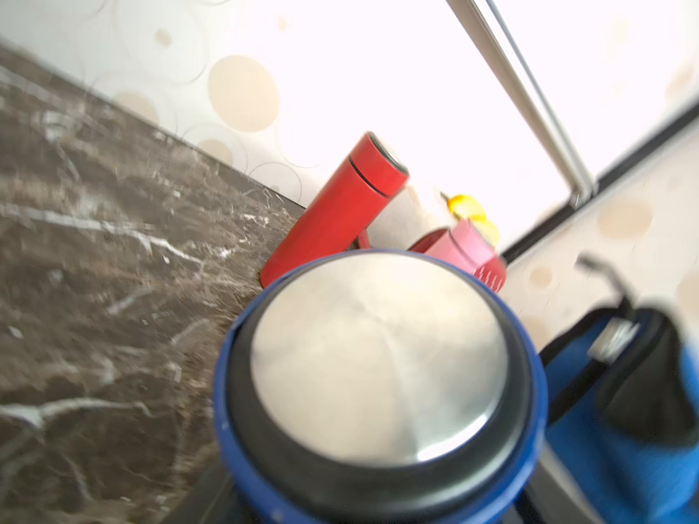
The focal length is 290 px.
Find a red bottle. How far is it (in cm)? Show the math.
Pixel: (372, 175)
Edges: (310, 203), (355, 238)
Size in the image = sqrt((355 - 310)^2 + (238 - 203)^2) = 57 px
True size: about 6.2 cm
Depth = focal length * true size / size in the image = 290 * 6.2 / 57 = 31.5 cm
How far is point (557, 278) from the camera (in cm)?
78.3
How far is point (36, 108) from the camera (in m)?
0.311
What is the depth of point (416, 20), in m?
0.447
